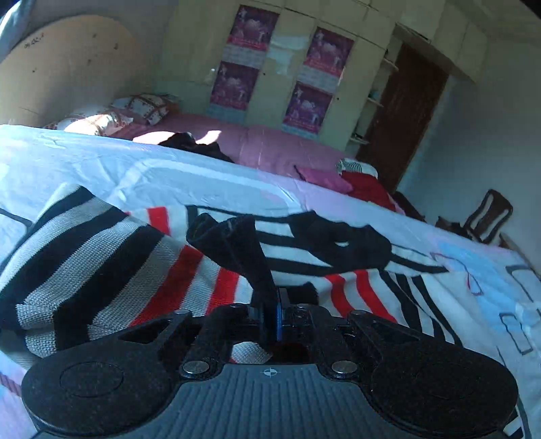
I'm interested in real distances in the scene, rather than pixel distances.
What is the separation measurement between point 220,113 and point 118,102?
3.755 ft

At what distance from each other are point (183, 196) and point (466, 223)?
2763mm

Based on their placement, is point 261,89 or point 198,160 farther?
point 261,89

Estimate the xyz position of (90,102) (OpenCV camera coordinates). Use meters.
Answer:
(-1.089, -0.787, 1.086)

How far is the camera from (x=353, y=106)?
2247mm

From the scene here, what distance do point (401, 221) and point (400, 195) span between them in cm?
331.1

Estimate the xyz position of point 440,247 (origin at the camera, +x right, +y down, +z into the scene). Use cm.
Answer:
(32.6, 2.7, 41.0)

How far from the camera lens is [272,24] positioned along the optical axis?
173.6 centimetres

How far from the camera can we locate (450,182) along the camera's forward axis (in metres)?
2.408

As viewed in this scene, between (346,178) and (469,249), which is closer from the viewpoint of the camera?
(469,249)

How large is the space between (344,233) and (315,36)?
7.836 feet

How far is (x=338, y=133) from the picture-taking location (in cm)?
242.5

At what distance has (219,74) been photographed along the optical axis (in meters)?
2.026

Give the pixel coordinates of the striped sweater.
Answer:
(101, 256)

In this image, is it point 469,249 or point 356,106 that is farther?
point 356,106

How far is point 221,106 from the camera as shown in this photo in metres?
2.219

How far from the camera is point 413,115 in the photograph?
2667 millimetres

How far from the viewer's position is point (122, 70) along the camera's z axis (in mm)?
1282
